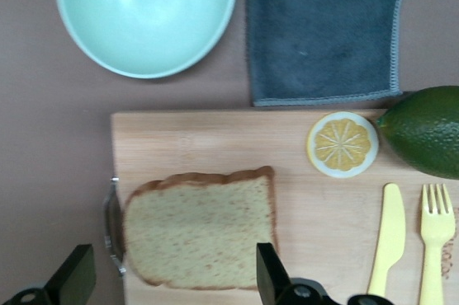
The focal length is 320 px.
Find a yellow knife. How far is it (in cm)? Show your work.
Position in the image: (391, 235)
Endpoints: (378, 238), (403, 242)
Size in the image = √((403 − 378)² + (242 − 238)²) = 25 px
Real size ≈ 2.3 cm
Distance = focal length × real size / size in the image = 320 × 2.3 / 25 = 29.4 cm
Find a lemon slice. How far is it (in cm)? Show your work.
Position in the image: (342, 142)
Endpoints: (318, 169), (367, 120)
Size in the image = √((367 − 318)² + (169 − 120)²) = 69 px
Real size ≈ 5.8 cm
Distance = focal length × real size / size in the image = 320 × 5.8 / 69 = 26.9 cm
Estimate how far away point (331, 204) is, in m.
0.289
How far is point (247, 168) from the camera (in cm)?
29.3
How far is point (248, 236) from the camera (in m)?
0.290
